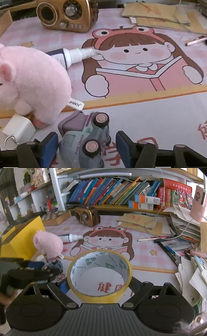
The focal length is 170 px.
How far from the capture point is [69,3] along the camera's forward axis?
1.043 feet

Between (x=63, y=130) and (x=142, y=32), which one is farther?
(x=142, y=32)

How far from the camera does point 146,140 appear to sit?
17.9cm

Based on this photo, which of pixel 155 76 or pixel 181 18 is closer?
pixel 155 76

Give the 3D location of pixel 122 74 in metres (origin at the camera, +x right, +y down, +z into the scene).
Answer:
(0.029, -0.015, 0.261)

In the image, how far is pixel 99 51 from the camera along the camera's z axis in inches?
12.05

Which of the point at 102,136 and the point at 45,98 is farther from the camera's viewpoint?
the point at 45,98

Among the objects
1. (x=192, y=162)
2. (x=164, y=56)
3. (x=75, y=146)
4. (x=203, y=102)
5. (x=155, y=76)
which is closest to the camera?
(x=192, y=162)

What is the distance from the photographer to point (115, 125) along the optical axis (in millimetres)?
195

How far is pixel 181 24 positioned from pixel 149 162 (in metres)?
0.41

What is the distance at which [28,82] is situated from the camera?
0.15 metres

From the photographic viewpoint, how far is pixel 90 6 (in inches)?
12.60

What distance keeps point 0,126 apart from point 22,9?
44.9cm

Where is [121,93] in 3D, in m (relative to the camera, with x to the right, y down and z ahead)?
(0.025, 0.013, 0.230)

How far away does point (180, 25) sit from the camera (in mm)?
385

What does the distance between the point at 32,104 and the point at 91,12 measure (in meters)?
0.24

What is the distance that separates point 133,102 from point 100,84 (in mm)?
55

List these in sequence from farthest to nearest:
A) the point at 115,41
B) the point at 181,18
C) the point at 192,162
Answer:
1. the point at 181,18
2. the point at 115,41
3. the point at 192,162

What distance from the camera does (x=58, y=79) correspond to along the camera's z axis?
0.18 m

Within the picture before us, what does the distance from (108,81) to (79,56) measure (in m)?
0.06

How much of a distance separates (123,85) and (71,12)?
192mm

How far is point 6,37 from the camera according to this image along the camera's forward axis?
1.238ft

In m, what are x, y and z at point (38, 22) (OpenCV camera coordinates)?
(-0.174, -0.170, 0.424)
